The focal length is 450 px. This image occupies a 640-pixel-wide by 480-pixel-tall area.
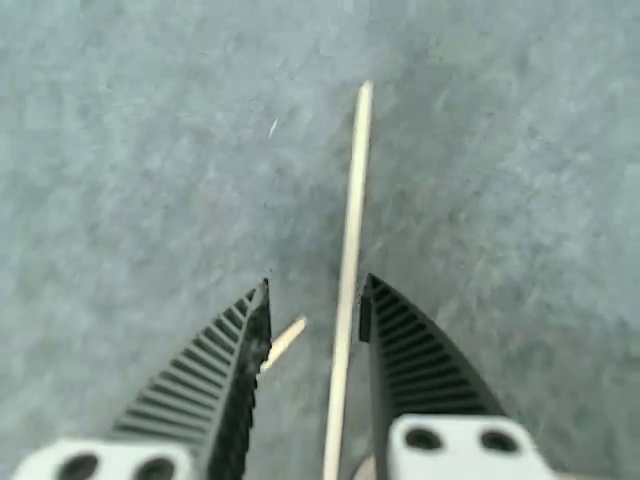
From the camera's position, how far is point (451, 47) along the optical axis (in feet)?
0.618

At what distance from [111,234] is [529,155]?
171mm

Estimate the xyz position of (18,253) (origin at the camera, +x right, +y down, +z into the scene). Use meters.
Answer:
(-0.102, 0.004, 0.153)

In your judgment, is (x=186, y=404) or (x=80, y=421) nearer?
(x=186, y=404)

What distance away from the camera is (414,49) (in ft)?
0.607

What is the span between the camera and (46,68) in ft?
0.513

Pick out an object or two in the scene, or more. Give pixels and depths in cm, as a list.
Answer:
- chopstick (350, 251): 17.7 cm

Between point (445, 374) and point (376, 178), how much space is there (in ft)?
0.334

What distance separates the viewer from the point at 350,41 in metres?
0.179

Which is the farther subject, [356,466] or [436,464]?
[356,466]

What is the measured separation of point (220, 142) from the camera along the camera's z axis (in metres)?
0.168

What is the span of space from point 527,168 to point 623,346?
0.092m

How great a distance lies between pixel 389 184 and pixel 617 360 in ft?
0.433

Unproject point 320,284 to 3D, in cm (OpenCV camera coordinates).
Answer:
(0.0, 1.7, 17.5)

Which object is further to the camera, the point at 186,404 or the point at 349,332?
the point at 349,332

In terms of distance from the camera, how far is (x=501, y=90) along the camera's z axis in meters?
0.193

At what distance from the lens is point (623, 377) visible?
0.203m

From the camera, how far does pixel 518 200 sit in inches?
7.62
